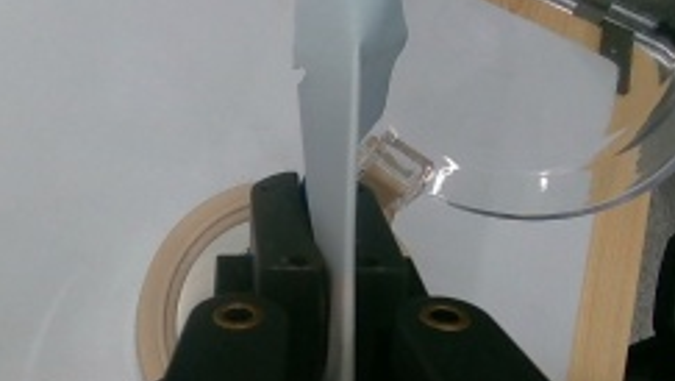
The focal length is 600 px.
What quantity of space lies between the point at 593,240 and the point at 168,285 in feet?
0.809

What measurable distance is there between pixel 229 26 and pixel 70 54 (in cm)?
7.5

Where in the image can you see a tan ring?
(168, 282)

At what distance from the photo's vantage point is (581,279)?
1.034ft

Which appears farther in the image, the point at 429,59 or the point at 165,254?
the point at 429,59

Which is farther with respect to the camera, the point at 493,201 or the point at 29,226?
the point at 29,226

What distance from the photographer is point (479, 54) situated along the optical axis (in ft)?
1.111

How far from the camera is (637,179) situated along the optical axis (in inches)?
5.36

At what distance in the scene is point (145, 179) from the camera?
25.3cm

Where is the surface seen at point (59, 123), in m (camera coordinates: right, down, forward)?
(-0.120, -0.029, 0.249)

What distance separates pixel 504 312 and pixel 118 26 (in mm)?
225

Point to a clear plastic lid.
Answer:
(565, 73)

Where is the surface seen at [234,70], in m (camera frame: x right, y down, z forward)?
(-0.049, -0.056, 0.284)

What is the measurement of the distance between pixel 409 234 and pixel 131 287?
0.426 feet

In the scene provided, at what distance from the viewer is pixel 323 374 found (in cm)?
8.7

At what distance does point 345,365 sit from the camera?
84 mm

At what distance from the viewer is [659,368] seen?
1.277 ft

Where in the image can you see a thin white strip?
(345, 84)

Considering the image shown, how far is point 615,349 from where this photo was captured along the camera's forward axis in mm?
309

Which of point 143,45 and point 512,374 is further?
point 143,45
